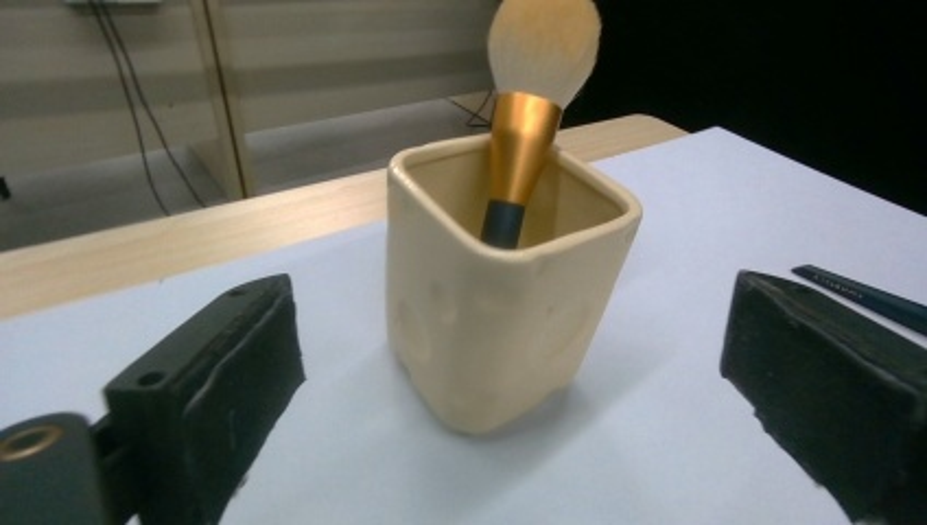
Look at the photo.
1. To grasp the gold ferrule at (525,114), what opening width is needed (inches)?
1.0 inches
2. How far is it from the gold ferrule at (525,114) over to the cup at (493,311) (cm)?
Close to 8.7 centimeters.
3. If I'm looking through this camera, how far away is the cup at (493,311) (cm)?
16.1 centimeters.
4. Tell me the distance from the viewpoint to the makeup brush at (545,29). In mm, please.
The camera is 187 millimeters from the makeup brush at (545,29).
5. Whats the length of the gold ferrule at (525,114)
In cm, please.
That's around 4.5 centimeters.
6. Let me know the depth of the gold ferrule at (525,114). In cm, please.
Maybe 19.7 centimeters.
